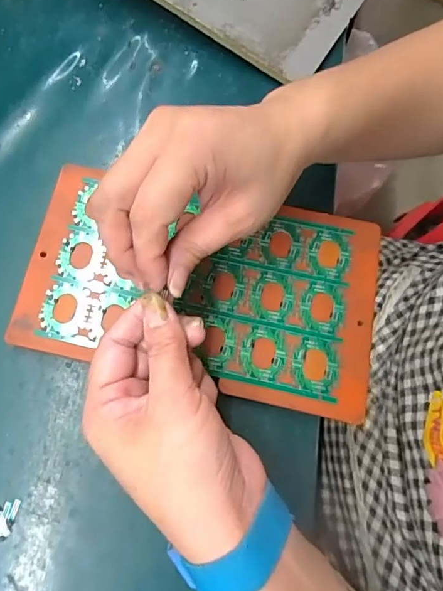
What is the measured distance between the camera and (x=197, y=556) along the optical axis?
195mm

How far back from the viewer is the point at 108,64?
356 mm

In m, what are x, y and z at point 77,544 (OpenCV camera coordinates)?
(-0.091, 0.153, 0.271)

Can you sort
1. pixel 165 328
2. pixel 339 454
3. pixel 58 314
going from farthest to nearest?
pixel 339 454
pixel 58 314
pixel 165 328

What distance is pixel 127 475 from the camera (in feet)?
0.660

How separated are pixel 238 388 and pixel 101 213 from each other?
0.148 m

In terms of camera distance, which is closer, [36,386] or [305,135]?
[305,135]

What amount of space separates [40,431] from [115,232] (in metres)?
0.160

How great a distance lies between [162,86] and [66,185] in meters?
0.125

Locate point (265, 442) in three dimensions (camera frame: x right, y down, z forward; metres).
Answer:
(0.027, 0.096, 0.301)

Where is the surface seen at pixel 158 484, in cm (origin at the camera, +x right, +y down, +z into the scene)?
(-2.9, 8.2, 19.6)

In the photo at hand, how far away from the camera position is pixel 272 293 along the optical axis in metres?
0.306

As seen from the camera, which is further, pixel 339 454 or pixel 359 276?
pixel 339 454

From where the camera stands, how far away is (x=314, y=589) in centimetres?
21.5

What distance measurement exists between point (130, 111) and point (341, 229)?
0.195 meters

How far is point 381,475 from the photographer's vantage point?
0.317m

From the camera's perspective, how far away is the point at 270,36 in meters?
0.360

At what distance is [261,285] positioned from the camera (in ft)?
1.001

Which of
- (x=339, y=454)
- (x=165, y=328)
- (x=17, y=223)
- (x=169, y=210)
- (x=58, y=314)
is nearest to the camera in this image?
(x=169, y=210)

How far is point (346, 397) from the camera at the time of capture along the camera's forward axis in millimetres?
296

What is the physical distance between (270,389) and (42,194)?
0.732ft

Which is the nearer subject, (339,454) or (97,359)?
(97,359)

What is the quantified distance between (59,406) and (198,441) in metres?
0.137
